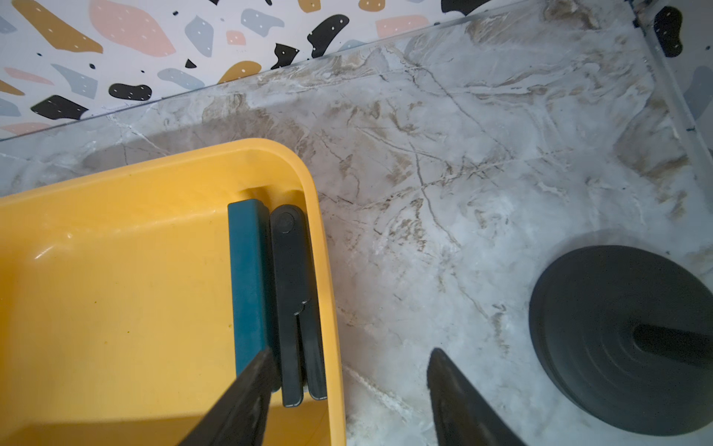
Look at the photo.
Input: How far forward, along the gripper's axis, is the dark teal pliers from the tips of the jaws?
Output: Something like 9.5 centimetres.
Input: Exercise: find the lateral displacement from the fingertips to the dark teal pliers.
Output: From here, 4.9 centimetres left.
